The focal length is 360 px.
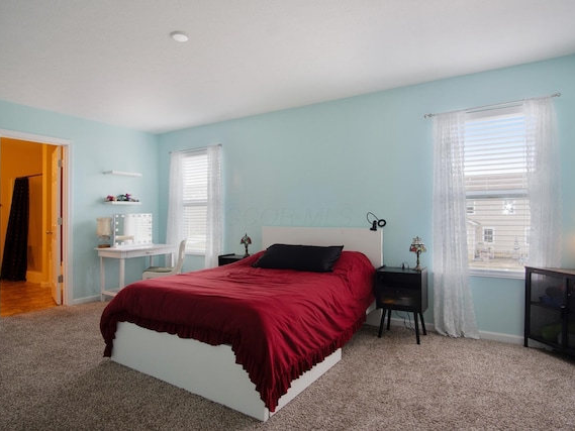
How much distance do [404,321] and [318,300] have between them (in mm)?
1662

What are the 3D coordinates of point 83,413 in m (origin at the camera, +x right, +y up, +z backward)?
(-1.22, -1.18, -2.17)

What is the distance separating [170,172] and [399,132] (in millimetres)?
3561

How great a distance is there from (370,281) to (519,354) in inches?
53.8

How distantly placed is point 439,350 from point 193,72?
11.2 feet

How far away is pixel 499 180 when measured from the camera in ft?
11.3

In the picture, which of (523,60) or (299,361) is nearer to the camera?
(299,361)

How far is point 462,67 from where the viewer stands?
3.43m

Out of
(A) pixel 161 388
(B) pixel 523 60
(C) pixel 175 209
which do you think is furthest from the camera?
(C) pixel 175 209

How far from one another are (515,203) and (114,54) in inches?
151

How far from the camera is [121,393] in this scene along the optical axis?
95.5 inches

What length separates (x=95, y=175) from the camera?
5.17 metres

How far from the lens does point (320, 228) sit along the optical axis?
4.29 m

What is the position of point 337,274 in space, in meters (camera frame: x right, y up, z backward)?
(0.46, -0.54, -3.36)

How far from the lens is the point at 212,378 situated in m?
2.32

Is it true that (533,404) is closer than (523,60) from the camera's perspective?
Yes

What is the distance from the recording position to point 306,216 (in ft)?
14.9

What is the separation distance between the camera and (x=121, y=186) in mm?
5508

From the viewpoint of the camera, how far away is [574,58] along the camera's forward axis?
317cm

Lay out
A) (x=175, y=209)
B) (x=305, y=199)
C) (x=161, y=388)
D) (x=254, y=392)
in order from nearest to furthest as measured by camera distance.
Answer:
1. (x=254, y=392)
2. (x=161, y=388)
3. (x=305, y=199)
4. (x=175, y=209)

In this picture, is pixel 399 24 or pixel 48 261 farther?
pixel 48 261

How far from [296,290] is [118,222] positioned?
11.6 feet

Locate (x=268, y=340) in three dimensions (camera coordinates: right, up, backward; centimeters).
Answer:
(-11, -70, -204)
